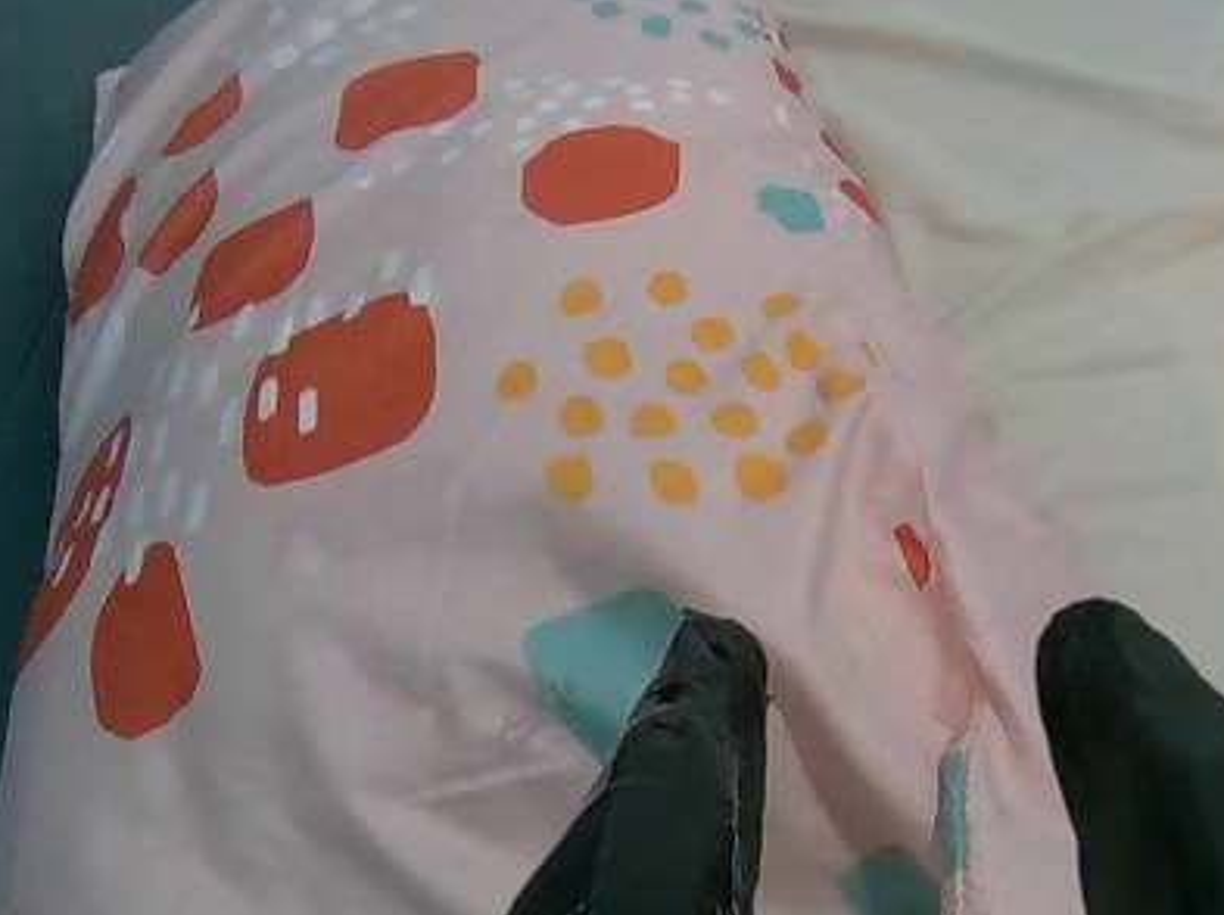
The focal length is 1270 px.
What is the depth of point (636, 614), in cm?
31.4
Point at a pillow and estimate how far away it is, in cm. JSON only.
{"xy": [493, 340], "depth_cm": 36.8}
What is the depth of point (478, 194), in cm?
41.6
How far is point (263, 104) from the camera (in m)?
0.503
